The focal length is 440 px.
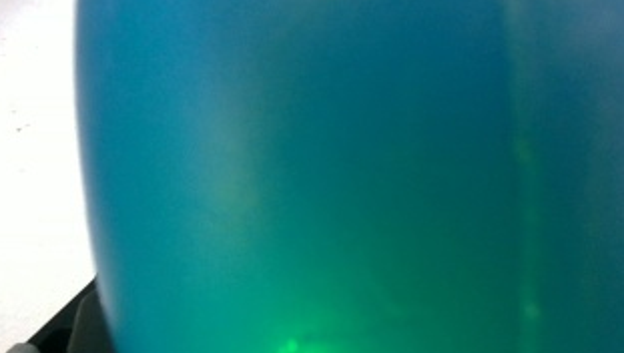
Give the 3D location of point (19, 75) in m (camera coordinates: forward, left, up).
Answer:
(0.259, 0.176, 0.061)

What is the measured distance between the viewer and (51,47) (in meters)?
0.271

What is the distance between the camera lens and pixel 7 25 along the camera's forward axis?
28.5 cm

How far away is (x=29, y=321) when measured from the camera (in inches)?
7.03

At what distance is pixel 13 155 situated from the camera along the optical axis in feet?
0.743

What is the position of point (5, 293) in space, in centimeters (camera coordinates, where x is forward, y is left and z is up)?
(18.6, 13.5, -5.2)

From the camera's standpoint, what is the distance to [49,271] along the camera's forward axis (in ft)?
0.627

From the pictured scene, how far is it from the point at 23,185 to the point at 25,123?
0.043 m

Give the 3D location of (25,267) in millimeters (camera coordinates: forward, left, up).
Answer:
(192, 130, -41)

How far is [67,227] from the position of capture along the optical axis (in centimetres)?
20.3

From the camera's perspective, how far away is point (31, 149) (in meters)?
0.228

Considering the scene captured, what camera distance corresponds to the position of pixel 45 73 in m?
0.260

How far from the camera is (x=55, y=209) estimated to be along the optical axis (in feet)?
0.684
